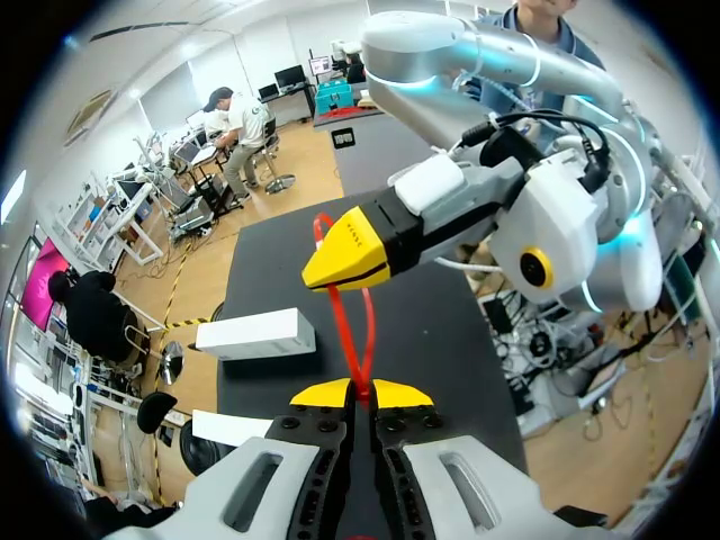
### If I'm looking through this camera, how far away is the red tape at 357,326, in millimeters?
543

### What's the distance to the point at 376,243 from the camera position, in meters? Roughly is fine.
0.11

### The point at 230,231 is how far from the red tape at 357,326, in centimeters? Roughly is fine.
220

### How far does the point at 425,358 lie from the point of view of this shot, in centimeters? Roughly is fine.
48

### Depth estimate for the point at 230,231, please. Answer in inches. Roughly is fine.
85

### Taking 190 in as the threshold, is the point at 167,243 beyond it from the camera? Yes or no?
No

